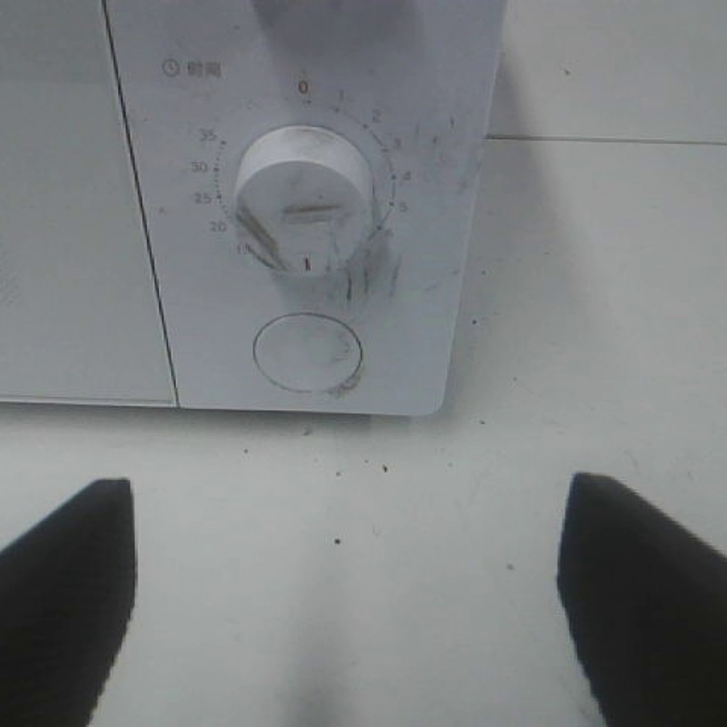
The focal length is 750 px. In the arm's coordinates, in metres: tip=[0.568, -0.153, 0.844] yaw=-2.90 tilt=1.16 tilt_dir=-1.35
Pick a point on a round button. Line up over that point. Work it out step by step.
Round button: at (308, 352)
Spot straight below the gripper: below the image
Offset right in the image ≈ -0.007 m
Offset up in the image ≈ 0.108 m
Image right, in the arm's axes = (cos(yaw), sin(yaw)) = (cos(-2.90), sin(-2.90)) = (-0.971, -0.239)
Image up, in the arm's axes = (-sin(yaw), cos(yaw)) = (0.239, -0.971)
Move = offset right × image right + offset up × image up = -0.007 × (-0.971, -0.239) + 0.108 × (0.239, -0.971) = (0.033, -0.103) m
Target = tip + move = (0.568, -0.153) + (0.033, -0.103) = (0.601, -0.256) m
Distance to move = √(0.033² + (-0.103)²) = 0.108 m
Already lined up (within 0.02 m)? 0.108 ≥ 0.02, so no
